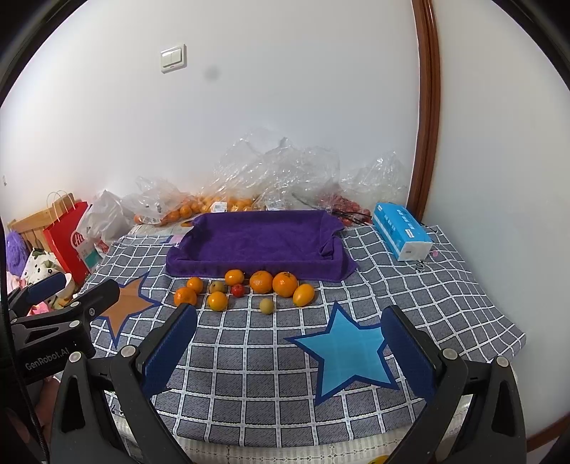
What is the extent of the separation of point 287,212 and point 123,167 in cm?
64.7

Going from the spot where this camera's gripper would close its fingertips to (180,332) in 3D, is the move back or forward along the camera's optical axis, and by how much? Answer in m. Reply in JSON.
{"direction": "back", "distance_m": 0.044}

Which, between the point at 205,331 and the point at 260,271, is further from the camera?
the point at 260,271

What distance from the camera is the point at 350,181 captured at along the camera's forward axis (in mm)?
636

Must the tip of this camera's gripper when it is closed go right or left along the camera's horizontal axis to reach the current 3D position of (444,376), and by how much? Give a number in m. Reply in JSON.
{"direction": "right", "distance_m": 0.053}

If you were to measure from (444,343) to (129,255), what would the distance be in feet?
2.338

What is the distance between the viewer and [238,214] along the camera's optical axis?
22.12 inches

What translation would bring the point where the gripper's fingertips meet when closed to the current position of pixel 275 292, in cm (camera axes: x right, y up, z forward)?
(-2.4, -5.1, 25.6)

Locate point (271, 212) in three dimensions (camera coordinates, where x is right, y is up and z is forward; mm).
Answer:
(-45, 78, 562)

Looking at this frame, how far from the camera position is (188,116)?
546 millimetres

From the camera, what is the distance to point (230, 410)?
0.691 feet

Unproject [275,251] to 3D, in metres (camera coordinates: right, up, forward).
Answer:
(-0.028, -0.019, 0.476)

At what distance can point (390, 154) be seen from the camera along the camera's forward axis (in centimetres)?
56.0

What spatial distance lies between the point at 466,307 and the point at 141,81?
3.465ft

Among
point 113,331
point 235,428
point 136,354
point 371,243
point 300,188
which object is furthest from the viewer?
point 300,188

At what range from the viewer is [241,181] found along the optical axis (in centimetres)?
61.0

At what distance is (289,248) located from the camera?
48.2 cm

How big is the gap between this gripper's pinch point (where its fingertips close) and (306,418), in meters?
0.194

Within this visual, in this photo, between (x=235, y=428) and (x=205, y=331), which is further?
(x=205, y=331)

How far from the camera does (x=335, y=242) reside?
44.9 centimetres

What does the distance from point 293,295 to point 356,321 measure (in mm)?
117

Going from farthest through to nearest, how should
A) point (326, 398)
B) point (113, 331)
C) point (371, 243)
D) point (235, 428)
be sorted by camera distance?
1. point (371, 243)
2. point (113, 331)
3. point (326, 398)
4. point (235, 428)

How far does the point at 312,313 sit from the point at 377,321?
10.7 centimetres

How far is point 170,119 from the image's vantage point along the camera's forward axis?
1.779 feet

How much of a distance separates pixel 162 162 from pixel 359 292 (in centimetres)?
70.5

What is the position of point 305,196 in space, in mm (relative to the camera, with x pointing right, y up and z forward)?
(44, 123, 570)

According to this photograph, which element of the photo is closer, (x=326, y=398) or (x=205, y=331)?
(x=326, y=398)
